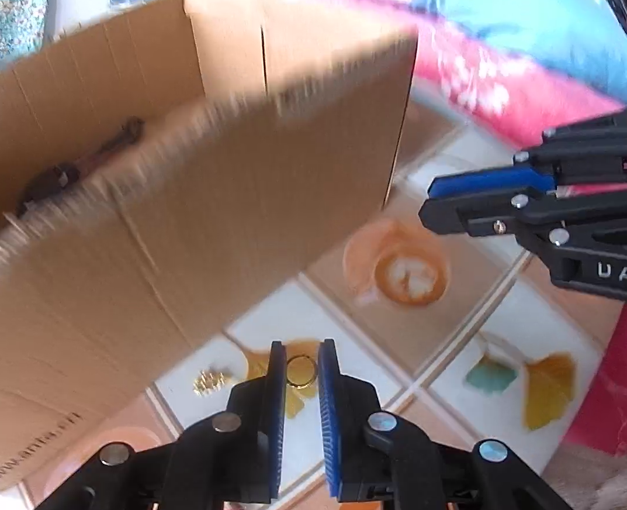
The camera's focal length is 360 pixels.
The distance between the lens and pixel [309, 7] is 16.3 centimetres.
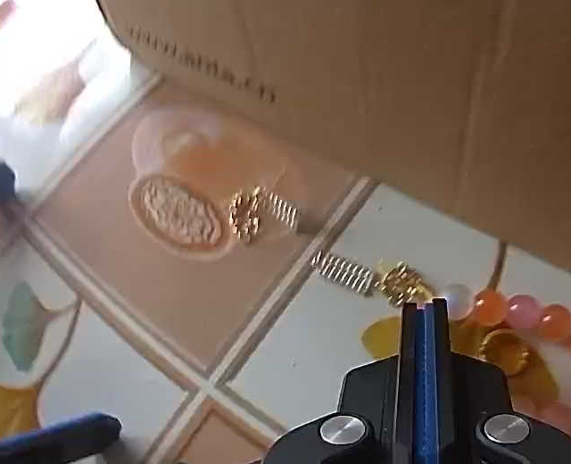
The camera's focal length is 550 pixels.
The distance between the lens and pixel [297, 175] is 15.2 centimetres.
